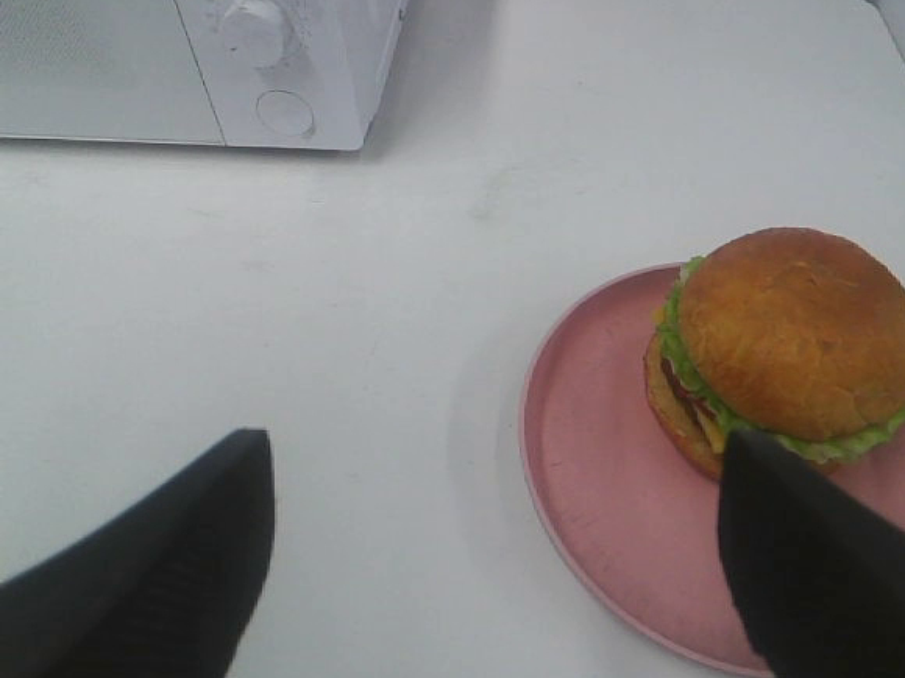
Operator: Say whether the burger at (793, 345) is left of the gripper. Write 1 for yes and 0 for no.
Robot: 0
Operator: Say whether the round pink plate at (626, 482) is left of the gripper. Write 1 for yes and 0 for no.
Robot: 0
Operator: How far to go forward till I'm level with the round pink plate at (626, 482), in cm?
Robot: approx. 20.8 cm
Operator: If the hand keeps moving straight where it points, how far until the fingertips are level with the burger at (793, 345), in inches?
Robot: approx. 6.8 in
